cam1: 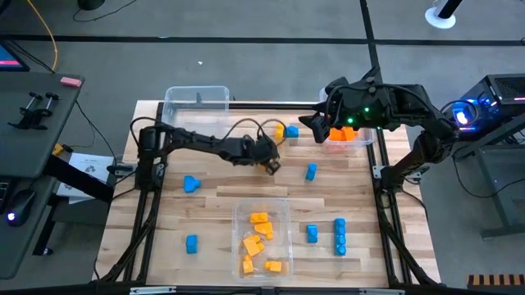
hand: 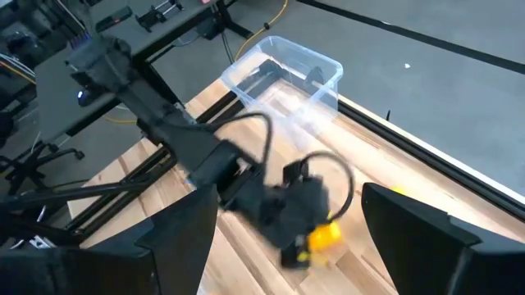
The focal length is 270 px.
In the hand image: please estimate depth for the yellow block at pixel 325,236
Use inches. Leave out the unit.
19.4
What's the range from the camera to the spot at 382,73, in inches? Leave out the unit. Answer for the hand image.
71.7
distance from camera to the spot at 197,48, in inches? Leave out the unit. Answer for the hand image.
104.2
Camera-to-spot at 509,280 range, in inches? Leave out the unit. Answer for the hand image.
1.9
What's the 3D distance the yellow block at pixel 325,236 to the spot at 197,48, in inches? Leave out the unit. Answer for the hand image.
101.4
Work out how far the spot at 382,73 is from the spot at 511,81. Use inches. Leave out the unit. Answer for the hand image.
27.3
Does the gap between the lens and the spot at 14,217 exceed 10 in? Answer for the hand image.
Yes
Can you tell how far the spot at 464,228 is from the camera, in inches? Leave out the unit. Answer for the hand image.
2.6
